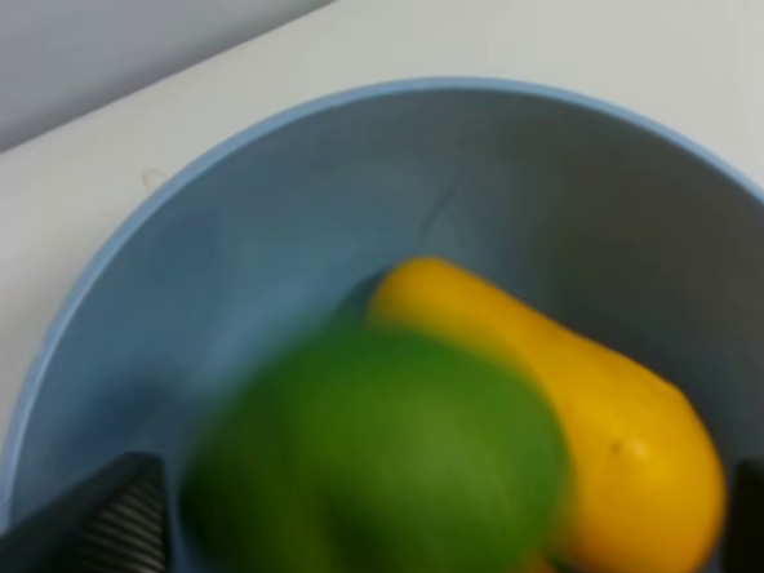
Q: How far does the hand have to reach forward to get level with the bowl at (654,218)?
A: 3.5 inches.
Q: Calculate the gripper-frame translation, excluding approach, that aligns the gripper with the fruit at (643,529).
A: Right by 1.7 inches, then down by 1.2 inches.
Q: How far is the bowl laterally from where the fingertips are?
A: Right by 2.2 inches.
